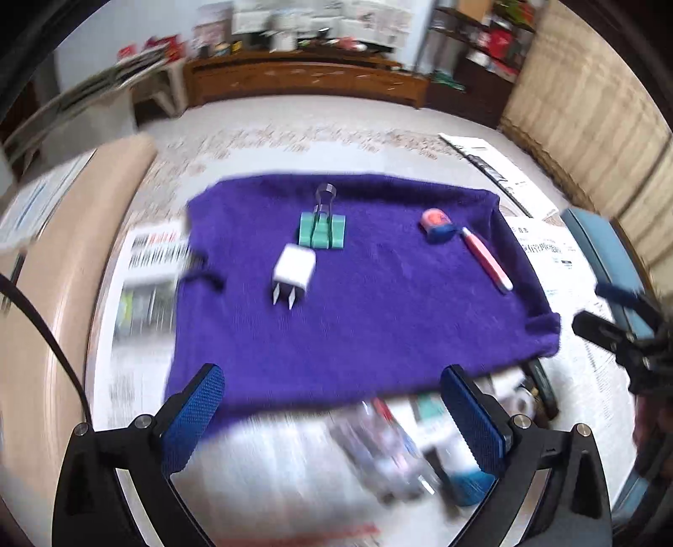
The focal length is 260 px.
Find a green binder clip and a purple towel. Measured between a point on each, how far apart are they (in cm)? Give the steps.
Green binder clip: pixel (321, 228), depth ≈ 22.7 cm
Purple towel: pixel (393, 308), depth ≈ 21.3 cm
Difference in the image plane ≈ 9.4 cm
Depth difference = 22.7 - 21.3 = 1.4 cm
Straight-line distance = sqrt(difference in the image plane^2 + depth difference^2) = sqrt(9.4^2 + 1.4^2) = 9.5 cm
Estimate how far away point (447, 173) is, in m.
0.358
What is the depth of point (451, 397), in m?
0.091
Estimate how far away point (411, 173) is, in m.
0.336
